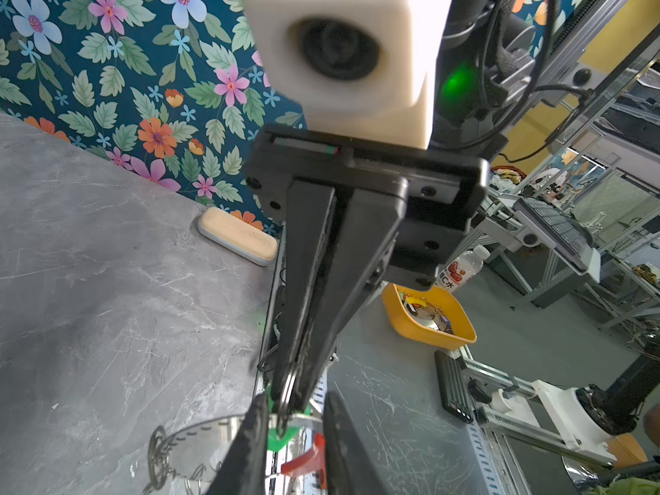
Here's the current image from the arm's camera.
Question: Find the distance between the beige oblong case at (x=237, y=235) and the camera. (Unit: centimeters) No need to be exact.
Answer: 58

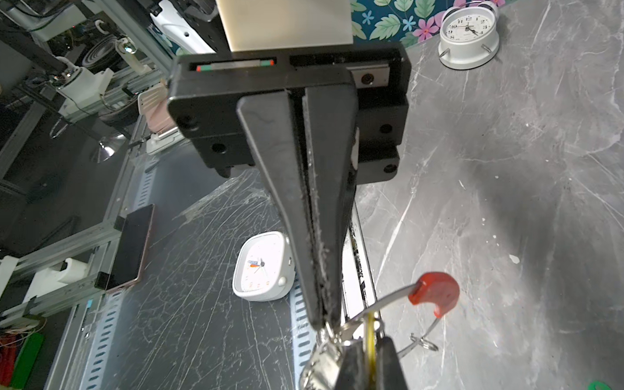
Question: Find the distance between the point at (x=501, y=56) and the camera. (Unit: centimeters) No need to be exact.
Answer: 50

